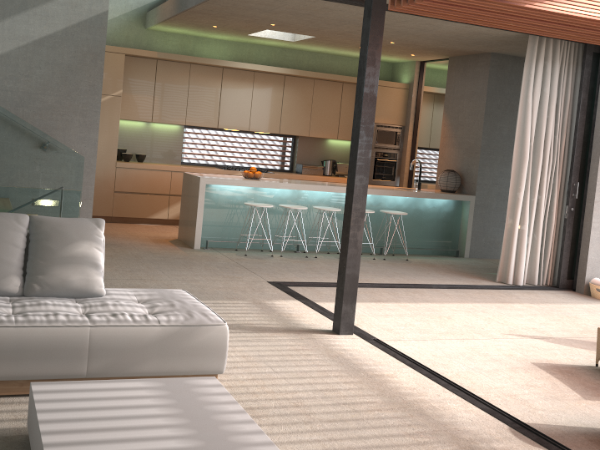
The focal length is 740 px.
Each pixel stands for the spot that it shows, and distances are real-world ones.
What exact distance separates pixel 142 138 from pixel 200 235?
9.46ft

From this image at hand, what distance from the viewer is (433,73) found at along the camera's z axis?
523 inches

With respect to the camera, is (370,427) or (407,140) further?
(407,140)

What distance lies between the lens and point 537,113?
887cm

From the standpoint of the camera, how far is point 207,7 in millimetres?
8673

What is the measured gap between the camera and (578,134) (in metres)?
8.83

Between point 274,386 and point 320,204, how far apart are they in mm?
5636

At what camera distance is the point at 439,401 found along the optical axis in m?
4.54

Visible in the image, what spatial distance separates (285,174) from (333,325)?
6.17 m

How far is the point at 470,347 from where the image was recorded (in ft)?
19.5

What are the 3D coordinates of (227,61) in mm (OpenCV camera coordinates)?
(-1104, -2491, 11060)

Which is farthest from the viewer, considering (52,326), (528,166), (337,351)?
(528,166)

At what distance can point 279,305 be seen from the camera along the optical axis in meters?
6.61

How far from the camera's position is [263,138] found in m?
12.3

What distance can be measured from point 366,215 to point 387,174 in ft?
9.30

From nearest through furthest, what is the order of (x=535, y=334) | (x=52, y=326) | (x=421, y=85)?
(x=52, y=326), (x=535, y=334), (x=421, y=85)

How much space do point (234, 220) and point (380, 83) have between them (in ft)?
13.6

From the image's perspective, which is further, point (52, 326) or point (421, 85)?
point (421, 85)

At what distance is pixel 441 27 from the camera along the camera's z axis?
8.72m

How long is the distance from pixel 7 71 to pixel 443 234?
20.8 ft

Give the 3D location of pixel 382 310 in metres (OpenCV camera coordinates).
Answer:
(0.75, 0.78, 6.91)

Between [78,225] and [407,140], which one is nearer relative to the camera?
[78,225]

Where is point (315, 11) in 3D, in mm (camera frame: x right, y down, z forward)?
(183, -2441, 8319)
